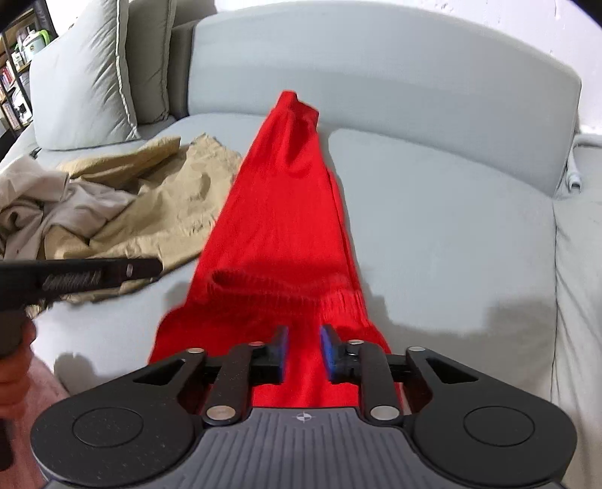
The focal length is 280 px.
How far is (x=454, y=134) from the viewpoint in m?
0.405

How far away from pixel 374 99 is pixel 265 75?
240 mm

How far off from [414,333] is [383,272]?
72mm

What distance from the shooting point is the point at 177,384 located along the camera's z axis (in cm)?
6.4

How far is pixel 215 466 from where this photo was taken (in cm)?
3.9

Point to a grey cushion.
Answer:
(87,75)

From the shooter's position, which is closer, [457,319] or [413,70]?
[457,319]

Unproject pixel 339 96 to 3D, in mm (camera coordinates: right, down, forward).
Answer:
(63, -314, 458)

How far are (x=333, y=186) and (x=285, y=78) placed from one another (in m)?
0.313

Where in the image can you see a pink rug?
(34, 414)

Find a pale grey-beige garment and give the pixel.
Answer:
[45, 211]

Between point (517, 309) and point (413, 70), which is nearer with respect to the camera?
point (517, 309)

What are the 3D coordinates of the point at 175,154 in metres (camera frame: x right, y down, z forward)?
(-0.232, -0.191, 0.430)

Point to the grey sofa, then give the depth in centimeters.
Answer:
[433,226], 31.7 centimeters

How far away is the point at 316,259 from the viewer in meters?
0.281

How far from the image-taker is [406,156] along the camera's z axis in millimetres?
407

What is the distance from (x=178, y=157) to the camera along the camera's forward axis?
0.430 metres

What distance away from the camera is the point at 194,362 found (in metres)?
0.076

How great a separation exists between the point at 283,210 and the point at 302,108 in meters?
0.197

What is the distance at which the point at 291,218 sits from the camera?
0.327m

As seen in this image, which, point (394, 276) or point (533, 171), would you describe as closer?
point (394, 276)
